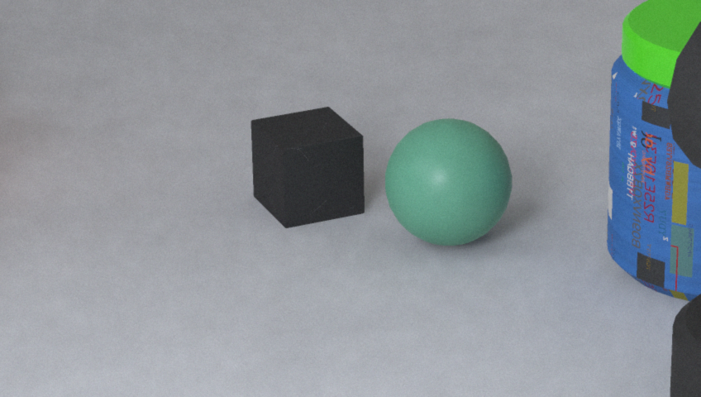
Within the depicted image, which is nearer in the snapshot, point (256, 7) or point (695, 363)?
point (695, 363)

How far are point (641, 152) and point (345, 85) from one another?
250 millimetres

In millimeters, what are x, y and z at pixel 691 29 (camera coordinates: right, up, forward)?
(124, 61, 887)

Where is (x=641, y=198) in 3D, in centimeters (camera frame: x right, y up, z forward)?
(10.6, 0.0, 89.3)

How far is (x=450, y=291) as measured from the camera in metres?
0.912

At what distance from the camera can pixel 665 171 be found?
34.66 inches

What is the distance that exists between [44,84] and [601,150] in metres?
0.262

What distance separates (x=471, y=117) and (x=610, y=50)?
0.349ft

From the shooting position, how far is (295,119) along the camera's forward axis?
981 millimetres

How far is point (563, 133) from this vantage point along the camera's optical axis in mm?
1053

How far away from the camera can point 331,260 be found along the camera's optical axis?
0.939 meters

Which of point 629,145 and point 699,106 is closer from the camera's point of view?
point 699,106

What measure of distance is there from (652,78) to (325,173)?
15.1cm

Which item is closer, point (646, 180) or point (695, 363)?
point (695, 363)

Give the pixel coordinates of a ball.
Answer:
(448,182)

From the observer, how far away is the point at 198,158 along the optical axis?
1.035 m

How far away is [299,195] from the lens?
3.161 feet

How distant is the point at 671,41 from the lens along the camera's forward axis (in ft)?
2.873
